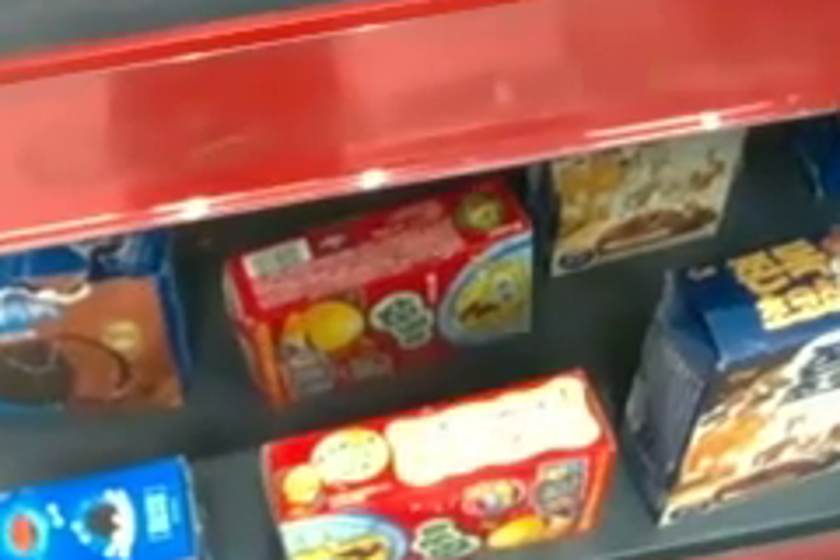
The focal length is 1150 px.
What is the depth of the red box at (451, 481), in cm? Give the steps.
Actual span: about 14.3 cm
Edge pixels: (278, 523), (615, 443)
Span in pixels = sqrt((615 - 278)^2 + (523 - 443)^2) = 346 px
Distance = focal length * actual span / span in pixels = 1150 * 14.3 / 346 = 47.5 cm
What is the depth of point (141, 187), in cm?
22.5
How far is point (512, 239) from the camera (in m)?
0.534
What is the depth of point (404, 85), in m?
0.223
